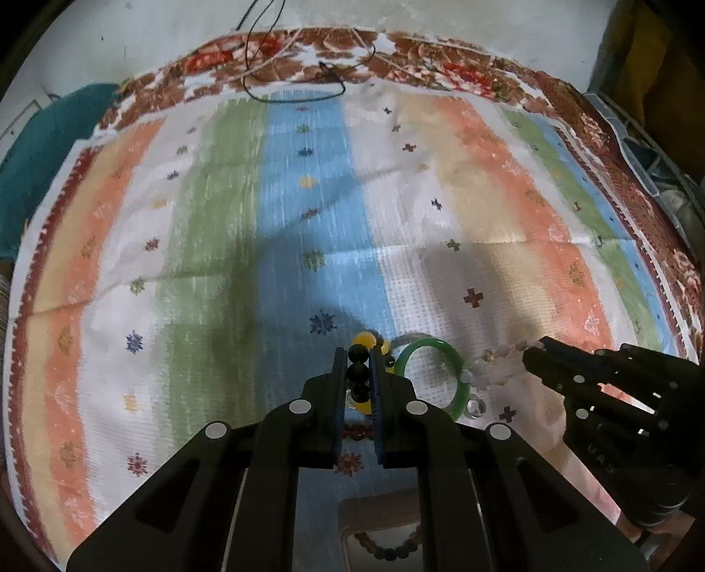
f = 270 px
| closest between point (426, 505) and point (550, 428) | point (426, 505) |
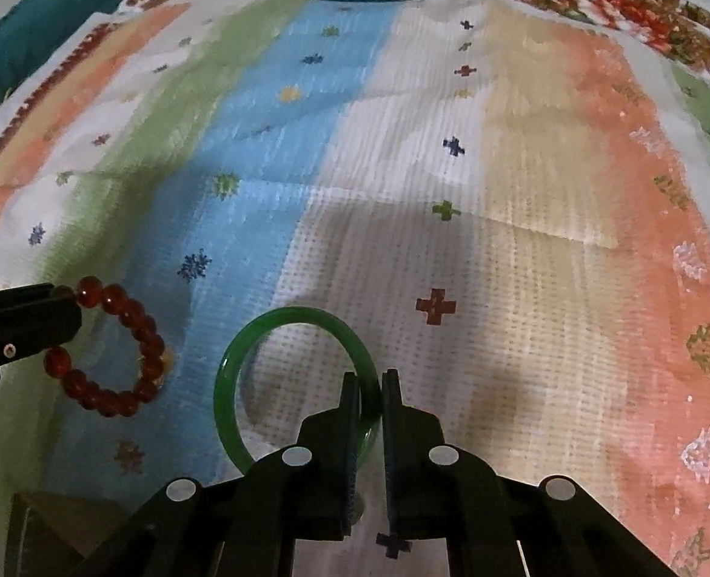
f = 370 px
| closest between point (128, 379) and point (617, 178) | point (128, 379) |
